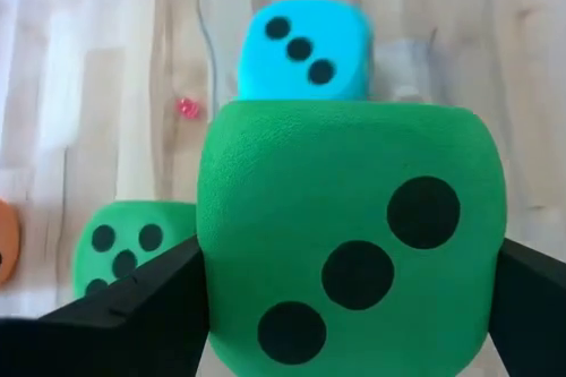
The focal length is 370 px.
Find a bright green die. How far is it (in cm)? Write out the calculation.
Position in the image: (135, 229)
Edges: (74, 266), (178, 202)
Apparent span = √((178 - 74)² + (266 - 202)²) = 122 px
True span ≈ 7.4 cm
Depth = focal length × true span / apparent span = 370 × 7.4 / 122 = 22.4 cm
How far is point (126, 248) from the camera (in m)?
0.222
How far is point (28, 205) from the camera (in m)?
0.334
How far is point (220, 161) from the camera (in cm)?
8.2
